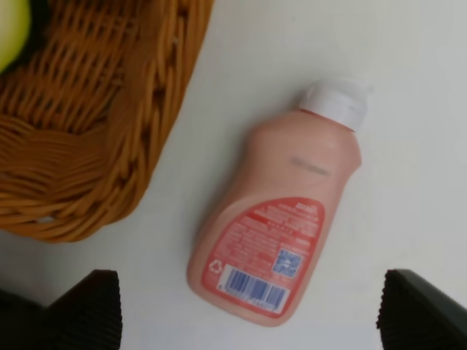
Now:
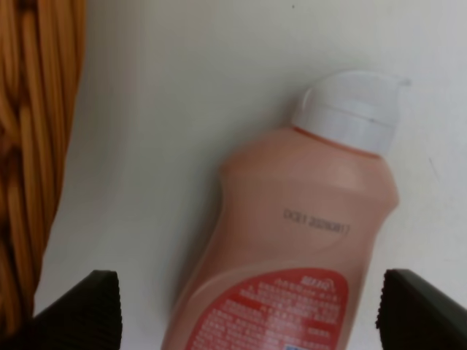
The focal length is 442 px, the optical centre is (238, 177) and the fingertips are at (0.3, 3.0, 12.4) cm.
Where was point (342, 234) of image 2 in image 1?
[325, 177]
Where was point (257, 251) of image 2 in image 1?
[269, 184]
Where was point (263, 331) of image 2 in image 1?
[267, 238]
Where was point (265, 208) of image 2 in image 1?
[278, 157]
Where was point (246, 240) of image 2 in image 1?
[262, 177]
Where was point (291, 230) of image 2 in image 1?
[294, 172]
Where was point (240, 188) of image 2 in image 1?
[263, 143]
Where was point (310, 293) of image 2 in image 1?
[300, 214]
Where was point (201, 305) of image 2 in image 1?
[226, 220]
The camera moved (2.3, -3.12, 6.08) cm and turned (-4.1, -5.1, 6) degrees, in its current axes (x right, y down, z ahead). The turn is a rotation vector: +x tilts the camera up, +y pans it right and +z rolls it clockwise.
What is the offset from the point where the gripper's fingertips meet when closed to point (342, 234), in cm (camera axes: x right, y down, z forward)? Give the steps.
Match in image 1: (325, 177)
Lens distortion: small
Without the rotation = (325, 177) rotated by (4.1, 5.1, -6) degrees = (365, 134)
Shift in y = 134 - 234 = -100 px
Pixels from centre = 134 - 177 = -43 px
Depth = (focal length * move down - pixels from centre * move ahead) / shift = (442 * (-3.12) - (-43) * 6.08) / (-100) = (-1379.04 - (-261.44)) / (-100) = -1117.6 / (-100) = 11.2 cm
Right of the camera = (x - centre x) * depth / focal length = (342 - 238) * 11.2 / 442 = 2.6 cm
Down from the camera = (y - centre y) * depth / focal length = (234 - 177) * 11.2 / 442 = 1.4 cm
From the fingertips = (right, down, depth) - fingertips = (2.6, 1.4, 11.2) - (0.3, 3.0, 12.4) = (2.3, -1.6, -1.2) cm
Between the fingers? no
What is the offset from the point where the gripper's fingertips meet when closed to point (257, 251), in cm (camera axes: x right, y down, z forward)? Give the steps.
Match in image 1: (269, 184)
Lens distortion: small
Without the rotation = (269, 184) rotated by (4.1, 5.1, -6) degrees = (308, 147)
Shift in y = 147 - 251 = -104 px
Pixels from centre = 147 - 177 = -30 px
Depth = (focal length * move down - pixels from centre * move ahead) / shift = (442 * (-3.12) - (-30) * 6.08) / (-104) = (-1379.04 - (-182.4)) / (-104) = -1196.64 / (-104) = 11.5 cm
Right of the camera = (x - centre x) * depth / focal length = (257 - 238) * 11.5 / 442 = 0.5 cm
Down from the camera = (y - centre y) * depth / focal length = (251 - 177) * 11.5 / 442 = 1.9 cm
From the fingertips = (right, down, depth) - fingertips = (0.5, 1.9, 11.5) - (0.3, 3.0, 12.4) = (0.2, -1.1, -0.9) cm
Between the fingers? maybe
